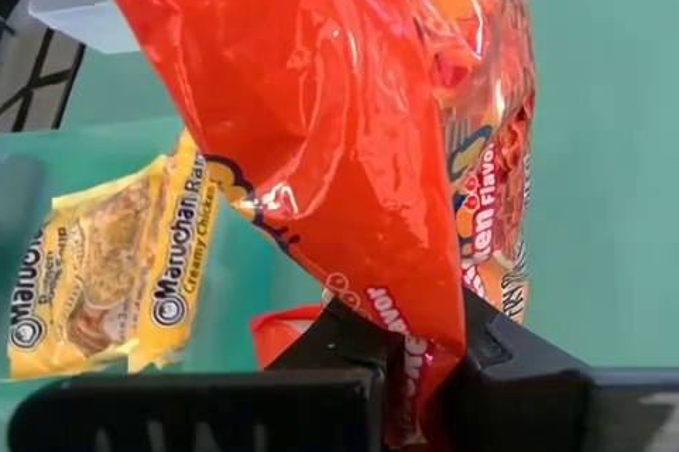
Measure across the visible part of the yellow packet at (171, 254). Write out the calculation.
Real size ≈ 2.5 cm
Opposite edges: (152, 250), (205, 262)
Size in the image = √((205 - 152)² + (262 - 250)²) = 54 px
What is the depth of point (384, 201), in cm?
6.2
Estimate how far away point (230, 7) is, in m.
0.058
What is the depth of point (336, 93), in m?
0.061
